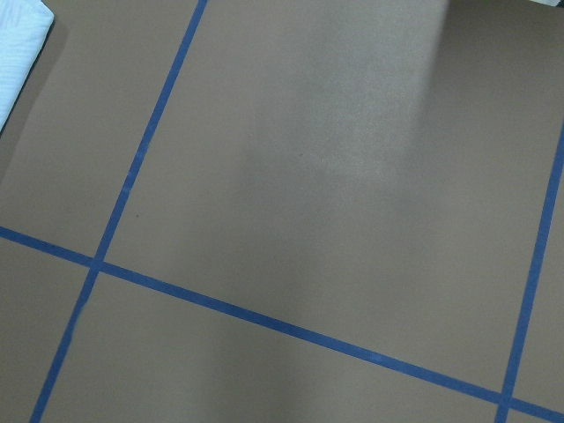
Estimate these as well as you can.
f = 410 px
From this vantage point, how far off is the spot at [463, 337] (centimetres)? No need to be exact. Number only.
37
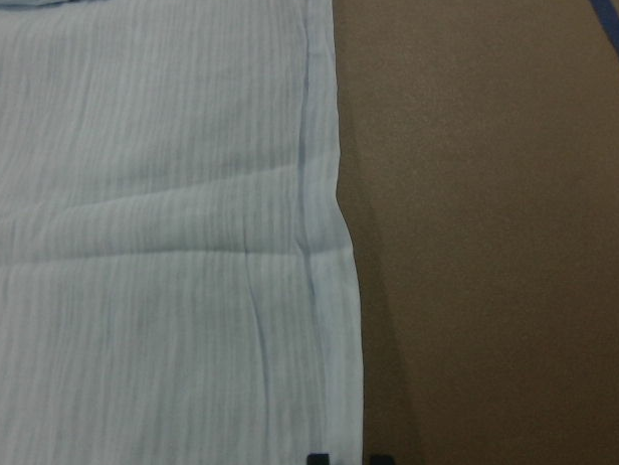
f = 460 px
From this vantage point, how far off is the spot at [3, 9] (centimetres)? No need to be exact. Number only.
28
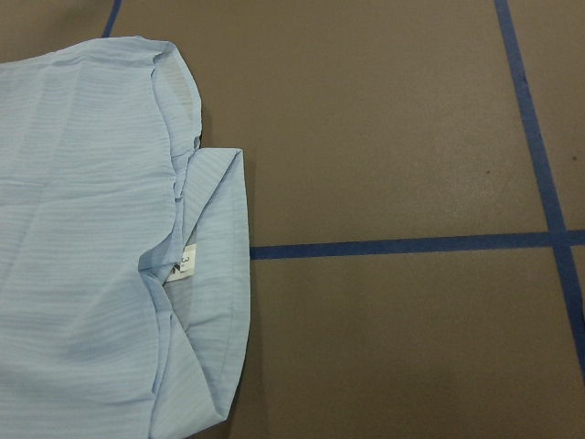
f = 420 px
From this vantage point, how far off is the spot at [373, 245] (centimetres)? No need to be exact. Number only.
28
